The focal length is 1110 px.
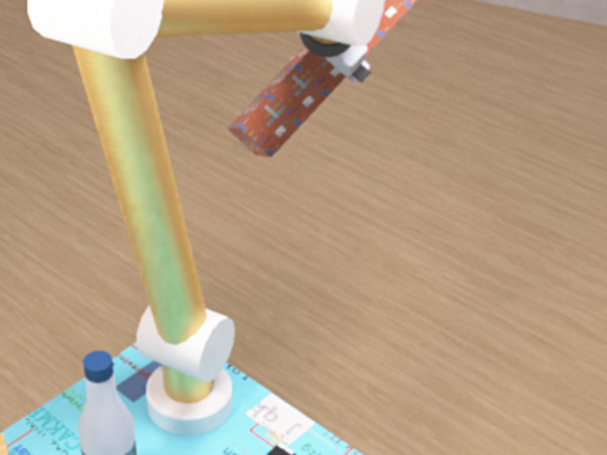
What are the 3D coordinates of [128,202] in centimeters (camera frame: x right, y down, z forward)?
(-17.7, -2.5, 110.6)

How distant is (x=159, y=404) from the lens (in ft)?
4.399

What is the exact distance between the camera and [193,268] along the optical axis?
3.989 feet

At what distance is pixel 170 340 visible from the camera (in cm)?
127.6

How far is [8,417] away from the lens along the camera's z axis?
2225mm

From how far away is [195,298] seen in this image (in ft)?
4.072

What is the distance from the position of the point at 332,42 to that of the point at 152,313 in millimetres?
370

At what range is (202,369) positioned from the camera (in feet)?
4.207

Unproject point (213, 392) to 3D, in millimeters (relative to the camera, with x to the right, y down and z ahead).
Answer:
(-111, 202, 1360)

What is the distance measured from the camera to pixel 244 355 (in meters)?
2.388

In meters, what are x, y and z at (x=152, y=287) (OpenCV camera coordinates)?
(-0.166, 0.066, 1.207)

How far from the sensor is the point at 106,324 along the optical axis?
2.457 m

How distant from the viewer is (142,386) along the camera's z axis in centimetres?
141.2
